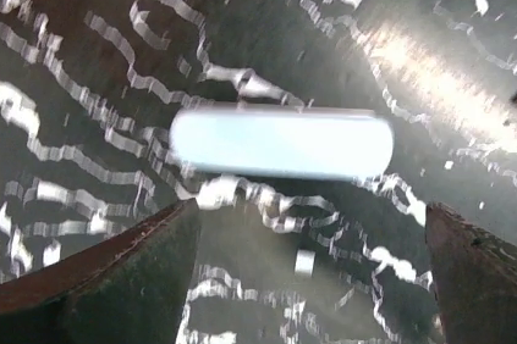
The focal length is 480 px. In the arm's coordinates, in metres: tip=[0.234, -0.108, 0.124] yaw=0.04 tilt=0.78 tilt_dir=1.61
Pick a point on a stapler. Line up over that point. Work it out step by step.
Stapler: at (280, 143)
Going straight down, the gripper lands at: (311, 182)
Gap right in the image ~ -0.014 m
Gap up in the image ~ 0.018 m
Image right, in the arm's axes = (cos(yaw), sin(yaw)) = (cos(0.04), sin(0.04)) = (0.999, 0.040)
Image up, in the arm's axes = (-sin(yaw), cos(yaw)) = (-0.040, 0.999)
Move = gap right * image right + gap up * image up = -0.014 * (0.999, 0.040) + 0.018 * (-0.040, 0.999) = (-0.015, 0.017) m
Goal = tip + move = (0.234, -0.108) + (-0.015, 0.017) = (0.219, -0.091) m
Distance to move = sqrt((-0.015)**2 + 0.017**2) = 0.023 m
Lined up before moving (within 0.02 m)? 0.023 >= 0.02, so no
